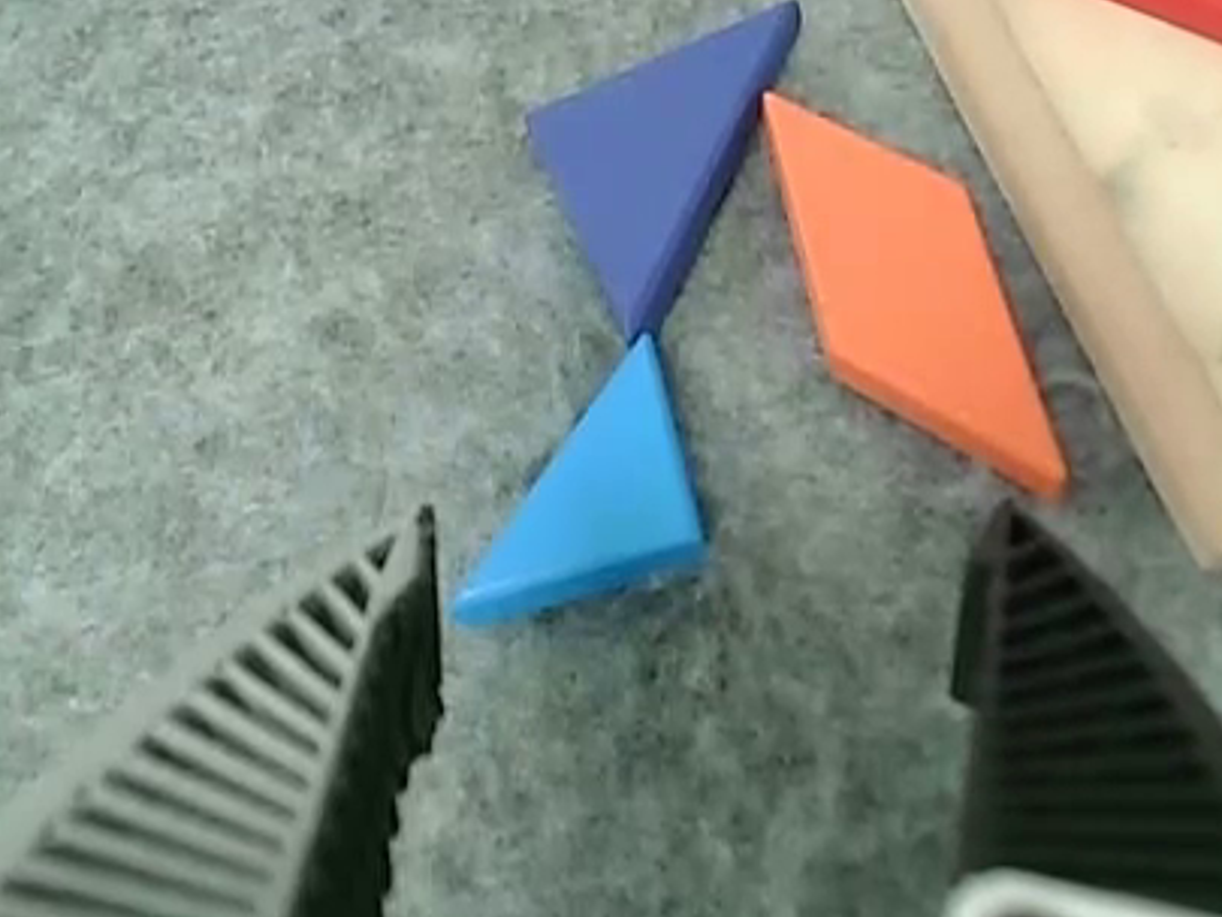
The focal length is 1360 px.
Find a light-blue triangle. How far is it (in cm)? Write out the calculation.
Pixel: (595, 502)
Endpoints: (543, 471), (683, 572)
Size in pixels = sqrt((683 - 543)^2 + (572 - 471)^2) = 173 px
Real size ≈ 2.3 cm
Distance = focal length * real size / size in pixels = 1360 * 2.3 / 173 = 18.1 cm
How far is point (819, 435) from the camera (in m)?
0.189
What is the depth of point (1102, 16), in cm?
21.5
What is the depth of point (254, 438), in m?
0.205
